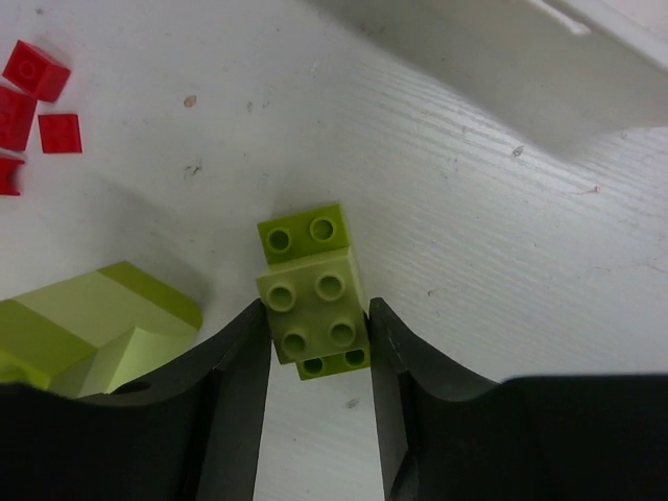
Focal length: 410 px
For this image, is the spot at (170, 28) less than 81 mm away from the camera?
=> no
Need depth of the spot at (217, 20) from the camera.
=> 15.8 cm
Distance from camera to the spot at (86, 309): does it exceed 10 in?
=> no
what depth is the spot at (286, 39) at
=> 15.7 cm
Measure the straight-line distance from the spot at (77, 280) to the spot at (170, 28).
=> 10.3 cm
